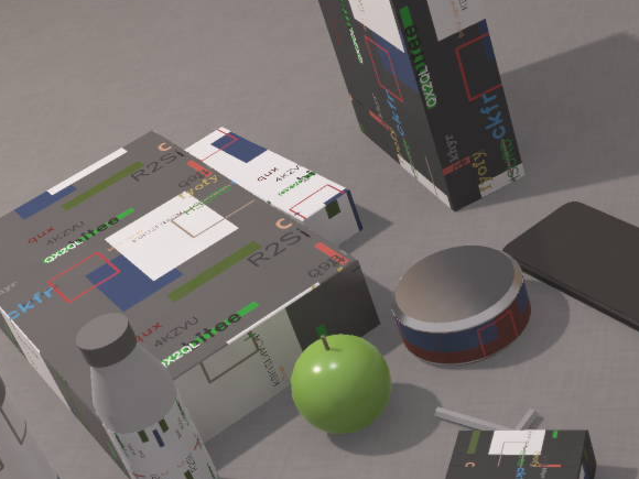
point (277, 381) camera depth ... 82.4 cm
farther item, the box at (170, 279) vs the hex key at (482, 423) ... The box
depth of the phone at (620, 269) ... 81.4 cm
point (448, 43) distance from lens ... 87.4 cm
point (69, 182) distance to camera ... 103.4 cm
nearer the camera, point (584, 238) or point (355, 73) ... Point (584, 238)
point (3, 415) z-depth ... 69.0 cm
